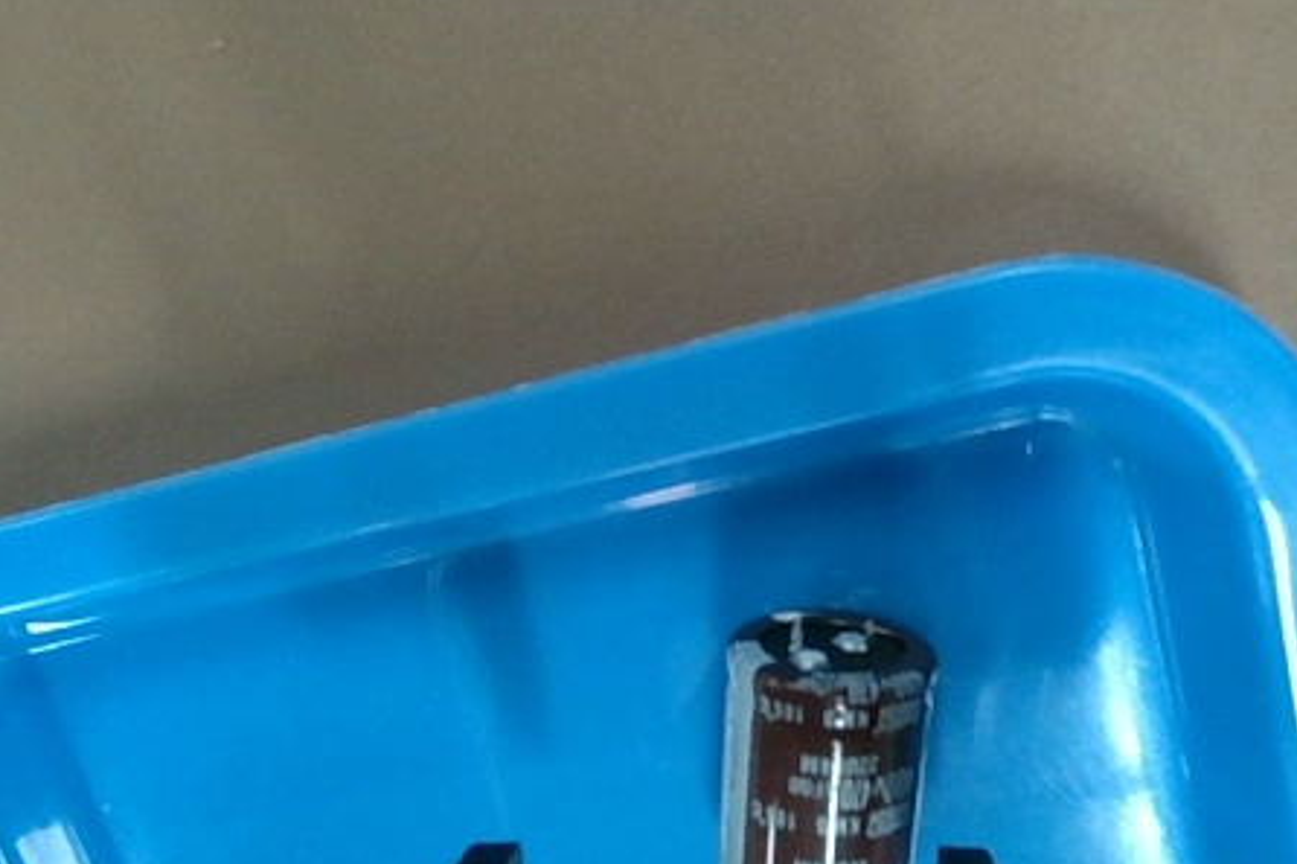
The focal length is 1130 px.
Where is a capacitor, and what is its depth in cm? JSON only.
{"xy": [830, 688], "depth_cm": 15.3}
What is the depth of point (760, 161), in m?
0.165
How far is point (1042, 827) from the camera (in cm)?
18.2
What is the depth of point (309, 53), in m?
0.170
